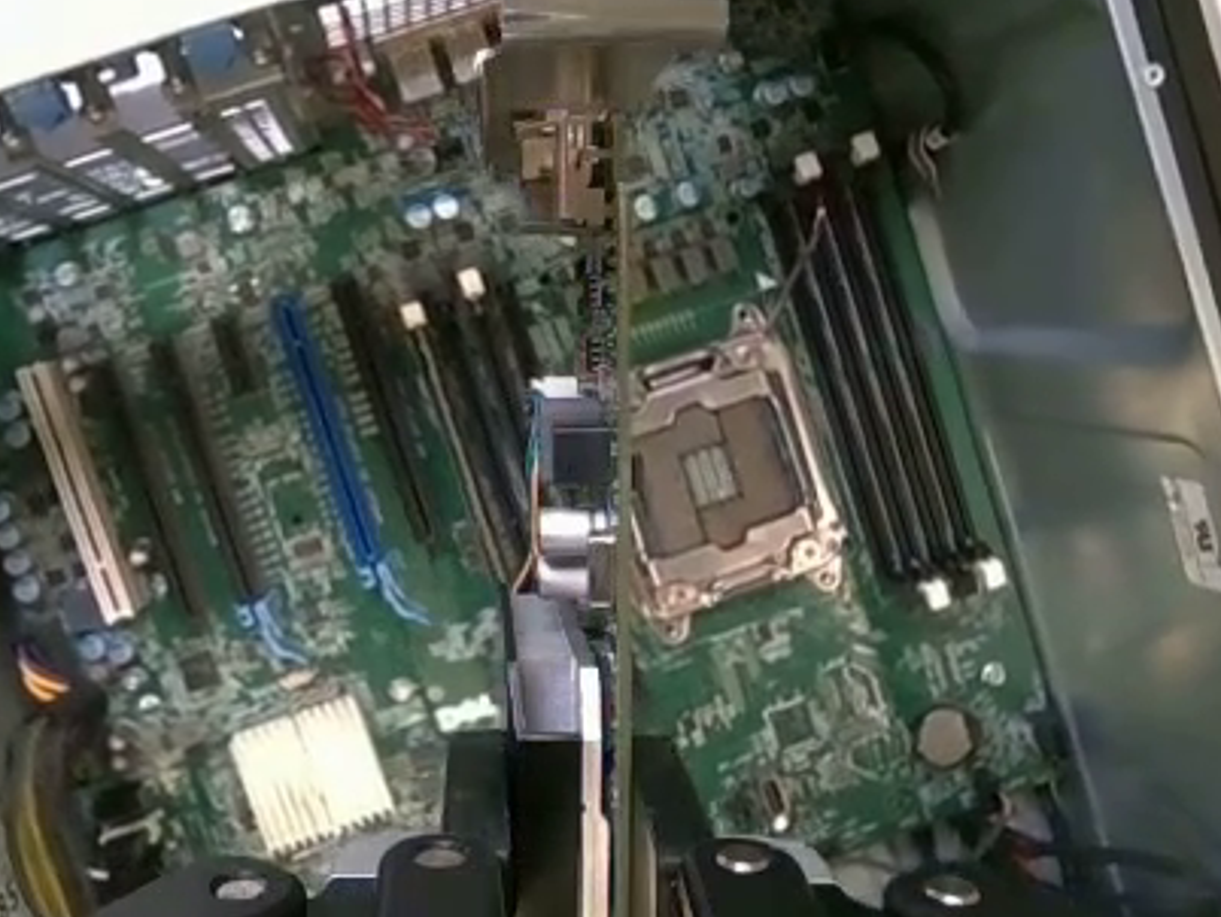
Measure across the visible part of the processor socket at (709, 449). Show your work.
True size ≈ 8.1 cm
Edge pixels: (680, 355), (751, 587)
Size in the image = √((751 - 680)² + (587 - 355)²) = 243 px
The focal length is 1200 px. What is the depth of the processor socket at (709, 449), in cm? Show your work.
Depth = focal length · true size / size in the image = 1200 · 8.1 / 243 = 40.0 cm
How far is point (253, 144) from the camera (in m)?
0.341
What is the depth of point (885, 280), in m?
0.400
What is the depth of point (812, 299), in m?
0.399
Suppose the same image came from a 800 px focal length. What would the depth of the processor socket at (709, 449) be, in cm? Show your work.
Depth = focal length · true size / size in the image = 800 · 8.1 / 243 = 26.7 cm
